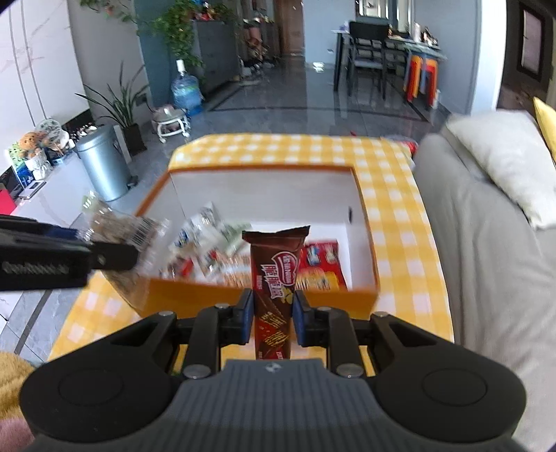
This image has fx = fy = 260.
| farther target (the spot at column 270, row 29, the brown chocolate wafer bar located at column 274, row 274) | The spot at column 270, row 29. |
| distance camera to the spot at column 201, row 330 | 7.6 centimetres. |
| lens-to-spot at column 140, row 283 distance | 17.6 centimetres. |
